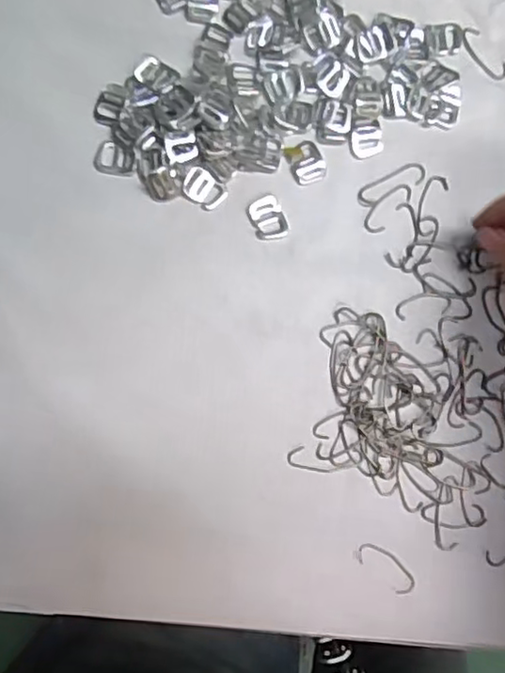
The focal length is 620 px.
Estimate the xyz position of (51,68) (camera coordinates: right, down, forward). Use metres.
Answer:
(-0.114, -0.151, 0.376)

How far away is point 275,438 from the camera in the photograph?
34.3 cm

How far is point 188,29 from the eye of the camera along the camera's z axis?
38.5 centimetres

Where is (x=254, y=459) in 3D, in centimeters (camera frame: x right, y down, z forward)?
(0.1, 6.9, 34.0)

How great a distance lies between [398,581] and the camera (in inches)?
12.99

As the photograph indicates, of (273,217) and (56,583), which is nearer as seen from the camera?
(56,583)

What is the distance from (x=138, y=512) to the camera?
0.323 metres

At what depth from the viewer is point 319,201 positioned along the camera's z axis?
1.217 feet

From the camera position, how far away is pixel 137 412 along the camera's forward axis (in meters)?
0.332

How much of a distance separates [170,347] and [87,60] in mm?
175

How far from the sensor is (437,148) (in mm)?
380

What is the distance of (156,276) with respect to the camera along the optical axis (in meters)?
0.350

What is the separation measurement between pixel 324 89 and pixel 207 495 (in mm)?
245

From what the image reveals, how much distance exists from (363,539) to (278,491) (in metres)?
0.054

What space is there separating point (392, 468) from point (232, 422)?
0.309ft

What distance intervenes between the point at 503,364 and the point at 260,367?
14.2 centimetres

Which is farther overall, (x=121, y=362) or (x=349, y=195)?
(x=349, y=195)

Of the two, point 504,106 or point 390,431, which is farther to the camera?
point 504,106

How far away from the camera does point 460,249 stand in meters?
0.368

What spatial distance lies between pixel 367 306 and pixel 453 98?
0.450ft

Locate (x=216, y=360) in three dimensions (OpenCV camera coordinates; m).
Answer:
(-0.020, 0.014, 0.345)
